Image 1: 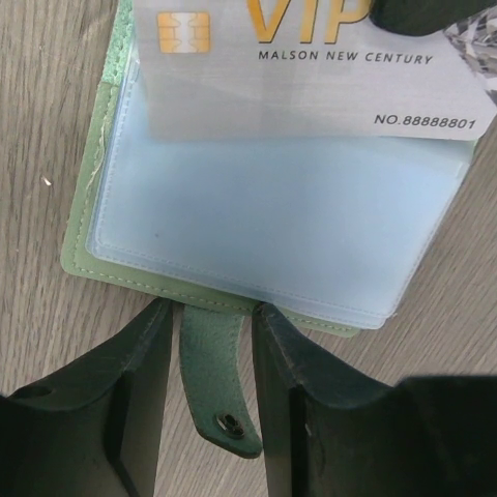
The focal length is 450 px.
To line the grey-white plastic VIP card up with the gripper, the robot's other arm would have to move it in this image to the left.
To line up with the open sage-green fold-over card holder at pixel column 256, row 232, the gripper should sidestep right.
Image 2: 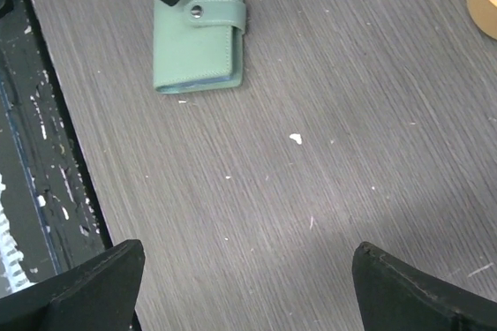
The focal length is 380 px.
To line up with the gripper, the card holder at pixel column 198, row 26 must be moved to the right in this image.
